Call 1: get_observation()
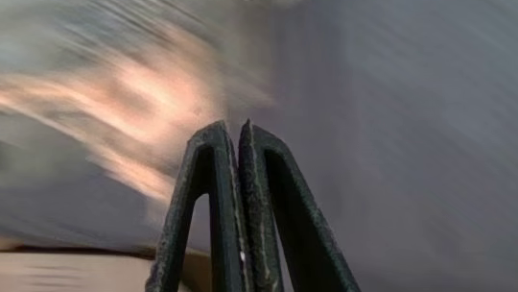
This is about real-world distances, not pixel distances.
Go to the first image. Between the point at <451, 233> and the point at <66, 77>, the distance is 9.9 inches.
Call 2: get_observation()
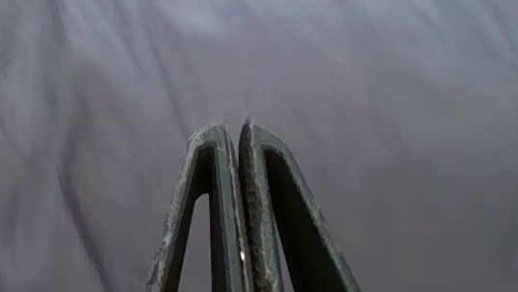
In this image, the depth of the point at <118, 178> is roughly 13.8 inches.
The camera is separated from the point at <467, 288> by 14.7 inches.
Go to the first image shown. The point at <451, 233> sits 15.3 inches from the camera.
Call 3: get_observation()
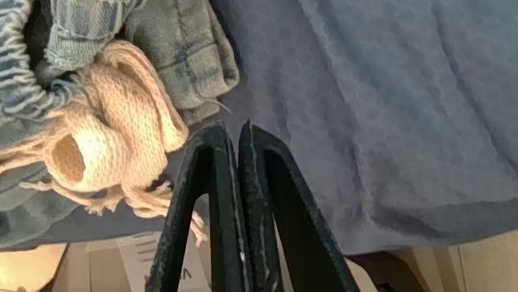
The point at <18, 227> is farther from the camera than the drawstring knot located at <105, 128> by 2.9 inches.
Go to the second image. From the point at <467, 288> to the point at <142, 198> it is 7.7 inches.
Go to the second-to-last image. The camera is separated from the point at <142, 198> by 14.0 inches.
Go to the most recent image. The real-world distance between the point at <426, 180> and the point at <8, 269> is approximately 38.3 inches.
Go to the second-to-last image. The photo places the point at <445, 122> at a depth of 14.0 inches.
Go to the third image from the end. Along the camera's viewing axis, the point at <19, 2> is 14.3 inches out.
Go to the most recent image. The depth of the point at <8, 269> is 42.8 inches.
